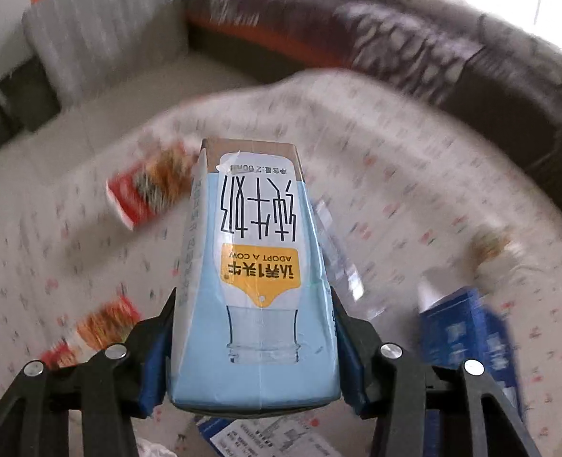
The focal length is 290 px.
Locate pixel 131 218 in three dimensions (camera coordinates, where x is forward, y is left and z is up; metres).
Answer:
(0.233, 0.130, 0.008)

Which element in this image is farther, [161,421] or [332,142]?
[332,142]

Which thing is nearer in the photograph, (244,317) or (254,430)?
(244,317)

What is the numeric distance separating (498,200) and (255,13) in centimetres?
75.7

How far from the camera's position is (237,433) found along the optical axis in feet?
0.491

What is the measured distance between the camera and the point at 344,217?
0.876 ft

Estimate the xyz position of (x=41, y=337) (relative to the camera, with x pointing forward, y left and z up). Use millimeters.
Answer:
(190, 216, -103)

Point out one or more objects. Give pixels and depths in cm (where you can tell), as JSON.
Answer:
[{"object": "printed leaflet", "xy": [289, 446], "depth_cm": 14.5}, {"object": "blue box", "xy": [465, 336], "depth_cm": 14.1}, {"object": "light-blue milk carton", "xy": [255, 270], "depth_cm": 9.6}, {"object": "clear bottle", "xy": [336, 250]}]

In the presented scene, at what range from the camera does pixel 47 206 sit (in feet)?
0.902

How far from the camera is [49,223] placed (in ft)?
0.858

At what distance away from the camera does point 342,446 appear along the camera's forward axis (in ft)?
0.519

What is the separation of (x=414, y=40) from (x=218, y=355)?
1.791 ft

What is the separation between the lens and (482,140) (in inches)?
13.66

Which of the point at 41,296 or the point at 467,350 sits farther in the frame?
the point at 41,296

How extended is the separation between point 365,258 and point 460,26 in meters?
0.550

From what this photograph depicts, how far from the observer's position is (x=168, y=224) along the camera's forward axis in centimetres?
26.3

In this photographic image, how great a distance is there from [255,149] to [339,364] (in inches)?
3.81

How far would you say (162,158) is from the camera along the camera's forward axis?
0.242 m
